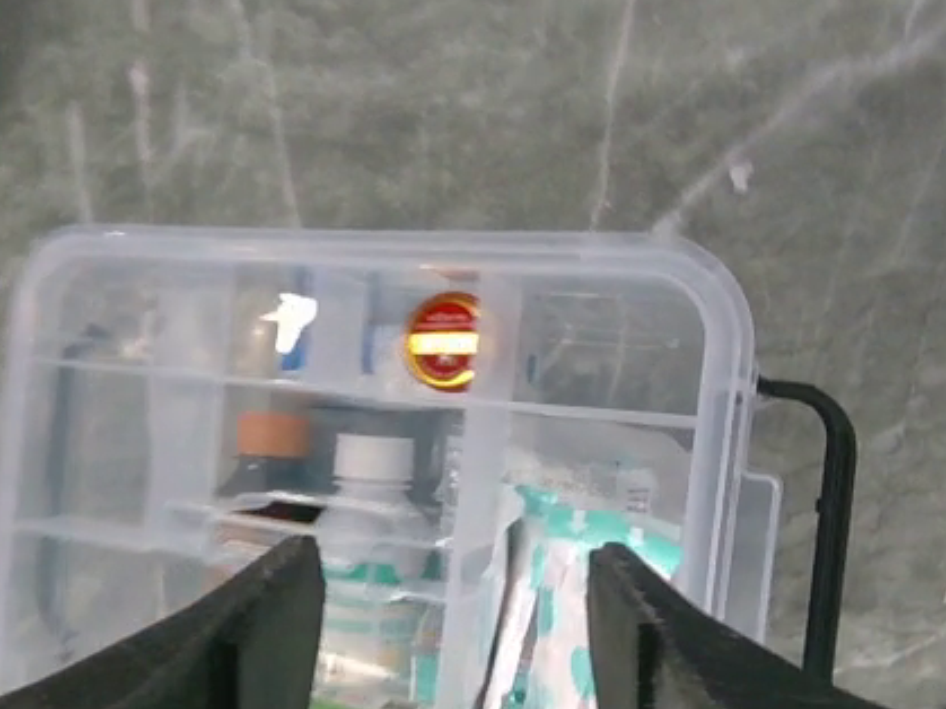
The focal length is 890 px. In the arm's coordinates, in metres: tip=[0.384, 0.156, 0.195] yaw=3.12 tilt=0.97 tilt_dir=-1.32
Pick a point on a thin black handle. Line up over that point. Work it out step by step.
Thin black handle: pixel (841, 443)
Where the gripper would land: (568, 533)
Offset right in the image ≈ 0.059 m
Offset up in the image ≈ 0.025 m
Image right, in the arm's axes = (cos(yaw), sin(yaw)) = (cos(3.12), sin(3.12)) = (-1.000, 0.022)
Image up, in the arm's axes = (-sin(yaw), cos(yaw)) = (-0.022, -1.000)
Move = offset right × image right + offset up × image up = 0.059 × (-1.000, 0.022) + 0.025 × (-0.022, -1.000) = (-0.060, -0.024) m
Goal = tip + move = (0.384, 0.156) + (-0.060, -0.024) = (0.324, 0.132) m
Length of the move = √((-0.060)² + (-0.024)²) = 0.065 m
Lined up to begin with (within 0.02 m)? 0.065 ≥ 0.02, so no
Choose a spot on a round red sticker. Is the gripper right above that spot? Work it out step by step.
Round red sticker: pixel (439, 344)
Where the gripper would land: (568, 533)
Offset right in the image ≈ -0.036 m
Offset up in the image ≈ 0.046 m
Image right, in the arm's axes = (cos(yaw), sin(yaw)) = (cos(3.12), sin(3.12)) = (-1.000, 0.022)
Image up, in the arm's axes = (-sin(yaw), cos(yaw)) = (-0.022, -1.000)
Move = offset right × image right + offset up × image up = -0.036 × (-1.000, 0.022) + 0.046 × (-0.022, -1.000) = (0.035, -0.047) m
Goal = tip + move = (0.384, 0.156) + (0.035, -0.047) = (0.419, 0.109) m
Length of the move = √(0.035² + (-0.047)²) = 0.059 m
Lined up (within 0.02 m)? 0.059 ≥ 0.02, so no
